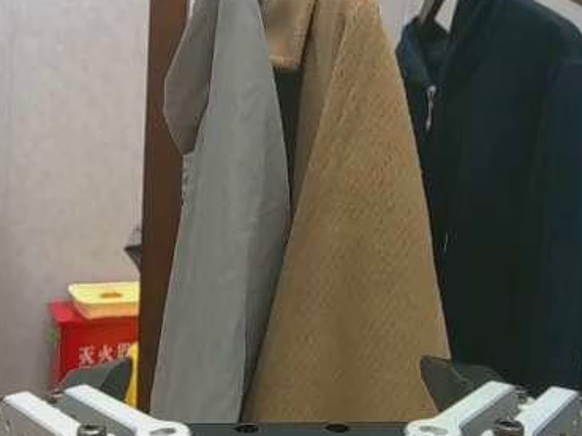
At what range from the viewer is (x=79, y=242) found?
2.012 metres

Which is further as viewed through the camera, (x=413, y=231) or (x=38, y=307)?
(x=38, y=307)

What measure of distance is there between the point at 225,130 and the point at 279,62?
10.7 centimetres

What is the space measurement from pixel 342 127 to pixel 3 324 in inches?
71.59

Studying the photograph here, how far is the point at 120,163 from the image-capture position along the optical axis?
2052 mm

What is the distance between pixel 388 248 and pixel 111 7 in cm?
185.2

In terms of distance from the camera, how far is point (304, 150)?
45.3 cm

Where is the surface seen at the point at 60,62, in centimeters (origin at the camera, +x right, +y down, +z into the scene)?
(-72.8, -49.3, 192.3)

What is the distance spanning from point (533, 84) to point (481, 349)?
0.751 feet

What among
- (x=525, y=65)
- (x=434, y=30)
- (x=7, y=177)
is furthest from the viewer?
(x=7, y=177)

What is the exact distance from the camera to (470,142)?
554 millimetres

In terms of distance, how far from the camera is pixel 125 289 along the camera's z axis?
202.0 centimetres

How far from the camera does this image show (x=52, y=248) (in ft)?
6.462

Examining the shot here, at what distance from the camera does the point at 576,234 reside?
480mm

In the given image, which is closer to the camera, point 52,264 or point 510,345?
point 510,345

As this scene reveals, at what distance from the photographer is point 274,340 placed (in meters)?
0.412

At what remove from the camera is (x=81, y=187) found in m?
1.997

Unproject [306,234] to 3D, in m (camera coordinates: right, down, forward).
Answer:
(0.009, 0.011, 0.416)

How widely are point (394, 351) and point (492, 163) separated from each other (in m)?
0.224

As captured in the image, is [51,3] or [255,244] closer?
[255,244]

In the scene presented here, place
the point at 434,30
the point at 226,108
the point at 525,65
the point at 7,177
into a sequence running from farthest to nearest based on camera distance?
1. the point at 7,177
2. the point at 434,30
3. the point at 525,65
4. the point at 226,108

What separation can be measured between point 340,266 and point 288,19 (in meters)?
0.195

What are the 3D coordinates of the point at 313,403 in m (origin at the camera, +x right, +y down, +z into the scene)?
(0.014, 0.118, 0.397)
